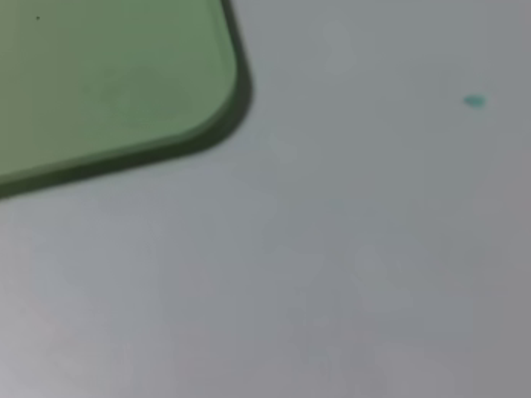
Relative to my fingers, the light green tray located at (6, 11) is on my left.
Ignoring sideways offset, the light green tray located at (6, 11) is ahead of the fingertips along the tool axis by 12.6 inches.
